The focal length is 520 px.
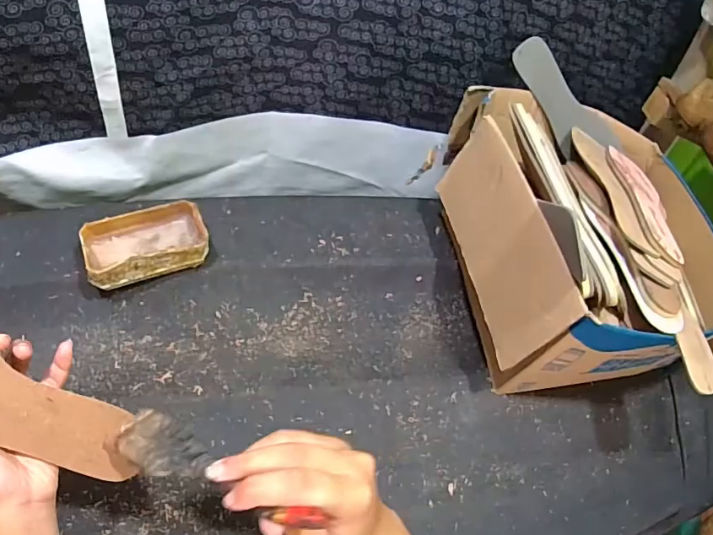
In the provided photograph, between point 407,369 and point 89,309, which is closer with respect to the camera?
point 89,309

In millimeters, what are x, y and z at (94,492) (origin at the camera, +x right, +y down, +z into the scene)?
(-223, 199, 384)

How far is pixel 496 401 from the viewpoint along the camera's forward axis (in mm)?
550

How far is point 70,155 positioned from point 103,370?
36.3cm

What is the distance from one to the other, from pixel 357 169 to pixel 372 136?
82 mm

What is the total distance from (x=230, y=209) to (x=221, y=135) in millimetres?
224

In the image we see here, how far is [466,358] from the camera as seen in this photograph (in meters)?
0.590

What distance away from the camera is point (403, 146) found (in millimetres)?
852

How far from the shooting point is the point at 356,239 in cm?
61.1

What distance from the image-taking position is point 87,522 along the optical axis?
36.9cm

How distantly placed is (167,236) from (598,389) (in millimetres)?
559

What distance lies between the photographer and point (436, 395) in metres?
0.534

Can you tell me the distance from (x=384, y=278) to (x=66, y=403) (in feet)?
1.311

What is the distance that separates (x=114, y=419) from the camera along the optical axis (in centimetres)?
31.0

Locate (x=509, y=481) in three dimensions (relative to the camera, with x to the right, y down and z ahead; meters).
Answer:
(0.177, 0.211, 0.508)

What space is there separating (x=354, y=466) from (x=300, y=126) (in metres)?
0.616

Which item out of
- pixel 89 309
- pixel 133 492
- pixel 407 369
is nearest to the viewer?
pixel 133 492

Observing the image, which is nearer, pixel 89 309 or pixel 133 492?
pixel 133 492

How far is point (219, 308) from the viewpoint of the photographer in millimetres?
535

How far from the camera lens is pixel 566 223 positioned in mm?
419

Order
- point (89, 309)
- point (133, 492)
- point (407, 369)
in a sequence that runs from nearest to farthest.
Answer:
1. point (133, 492)
2. point (89, 309)
3. point (407, 369)

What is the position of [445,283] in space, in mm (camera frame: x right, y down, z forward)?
(111, 17, 643)
